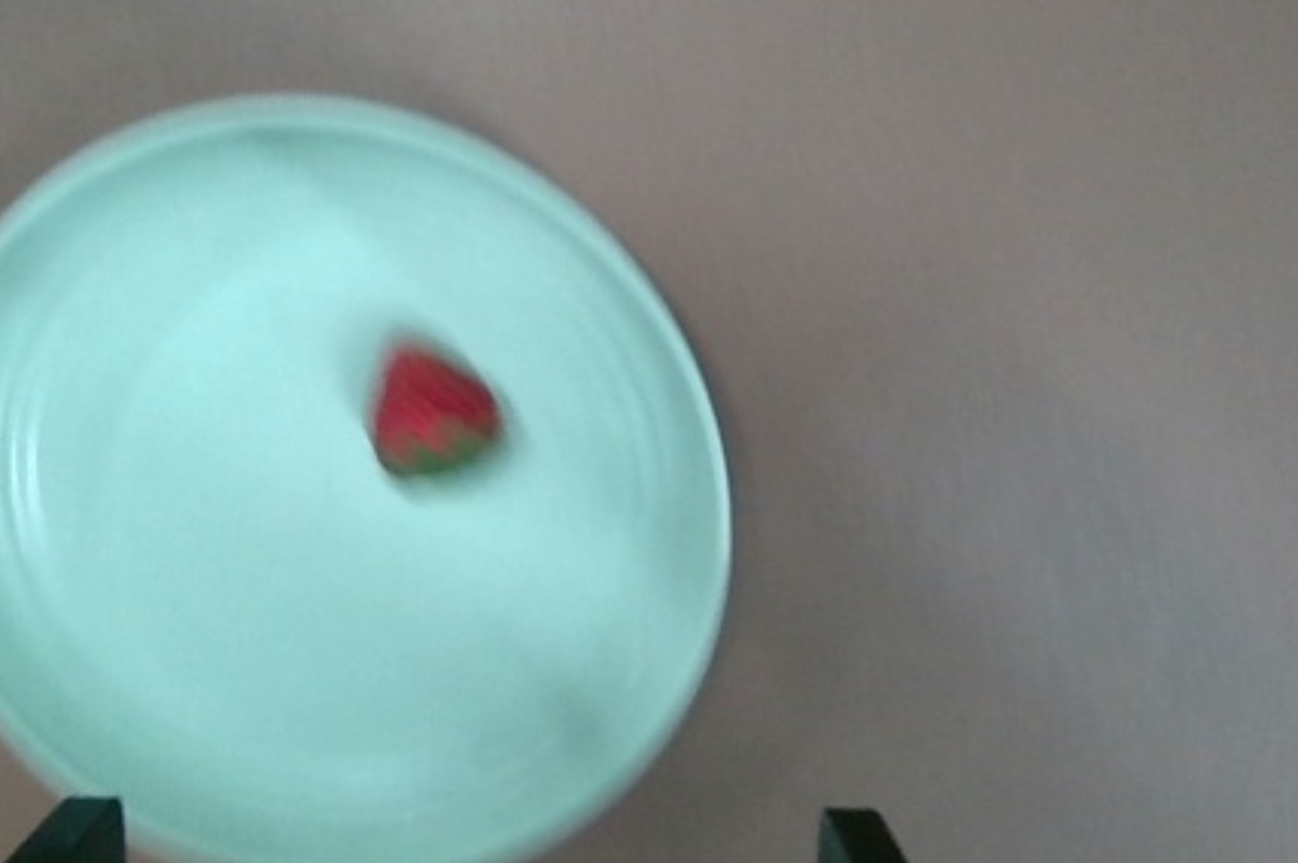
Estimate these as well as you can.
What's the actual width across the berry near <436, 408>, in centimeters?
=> I'd say 3.1 cm.
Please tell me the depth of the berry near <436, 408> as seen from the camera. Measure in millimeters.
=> It's roughly 281 mm from the lens.
